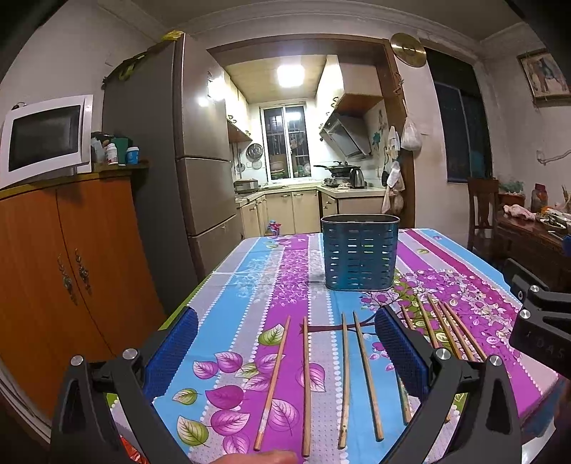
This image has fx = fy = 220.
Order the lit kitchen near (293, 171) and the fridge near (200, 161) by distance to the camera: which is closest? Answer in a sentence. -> Checking the lit kitchen near (293, 171) against the fridge near (200, 161), the one with less depth is the fridge.
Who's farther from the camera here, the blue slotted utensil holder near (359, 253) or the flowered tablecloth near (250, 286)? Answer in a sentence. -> Of the blue slotted utensil holder near (359, 253) and the flowered tablecloth near (250, 286), the more distant from the viewpoint is the flowered tablecloth.
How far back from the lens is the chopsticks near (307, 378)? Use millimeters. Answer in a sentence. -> The z-distance from the camera to the chopsticks near (307, 378) is 234 millimeters.
